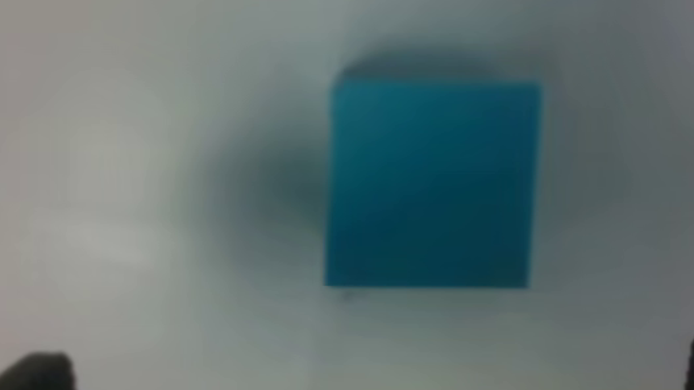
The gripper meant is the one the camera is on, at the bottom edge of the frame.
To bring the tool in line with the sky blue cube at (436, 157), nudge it right.
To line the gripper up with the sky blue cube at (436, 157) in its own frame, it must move 21 millimetres up.
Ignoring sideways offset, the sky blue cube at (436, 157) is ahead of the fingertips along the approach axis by 39 millimetres.
